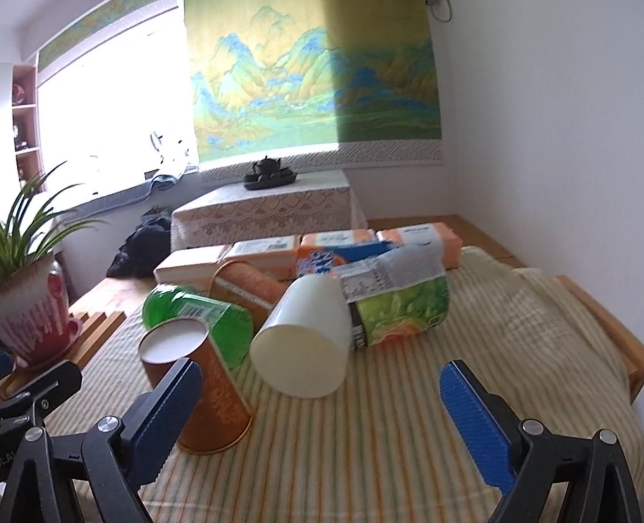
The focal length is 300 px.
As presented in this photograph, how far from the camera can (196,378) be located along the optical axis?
104mm

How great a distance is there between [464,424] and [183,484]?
0.616 feet

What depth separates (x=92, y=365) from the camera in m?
0.273

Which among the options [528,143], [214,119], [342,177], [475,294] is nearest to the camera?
[475,294]

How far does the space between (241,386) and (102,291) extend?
146.9 centimetres

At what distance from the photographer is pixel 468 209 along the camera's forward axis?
1611 millimetres

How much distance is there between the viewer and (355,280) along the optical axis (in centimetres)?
25.5

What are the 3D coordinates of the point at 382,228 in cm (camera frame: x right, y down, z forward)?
(33.4, -18.5, 164.2)

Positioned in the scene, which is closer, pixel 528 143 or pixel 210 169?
pixel 528 143

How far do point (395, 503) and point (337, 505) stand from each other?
0.116ft

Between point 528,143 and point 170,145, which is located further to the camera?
point 170,145

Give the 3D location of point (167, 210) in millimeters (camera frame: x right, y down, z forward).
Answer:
(-976, -329, 1724)

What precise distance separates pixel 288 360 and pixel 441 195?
5.843ft

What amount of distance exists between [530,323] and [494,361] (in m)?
0.078

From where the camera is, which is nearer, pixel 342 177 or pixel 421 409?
pixel 421 409

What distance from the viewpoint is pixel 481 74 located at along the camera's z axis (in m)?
1.119

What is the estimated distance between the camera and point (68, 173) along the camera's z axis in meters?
2.082

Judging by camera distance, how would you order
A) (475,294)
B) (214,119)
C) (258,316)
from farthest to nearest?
(214,119) → (475,294) → (258,316)

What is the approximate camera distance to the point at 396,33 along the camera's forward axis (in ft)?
4.485

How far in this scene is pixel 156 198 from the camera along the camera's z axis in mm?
1767

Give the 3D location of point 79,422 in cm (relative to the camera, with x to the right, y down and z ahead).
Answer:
(-23.4, 15.2, 18.9)

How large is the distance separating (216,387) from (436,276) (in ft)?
0.656

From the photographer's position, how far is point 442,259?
400mm
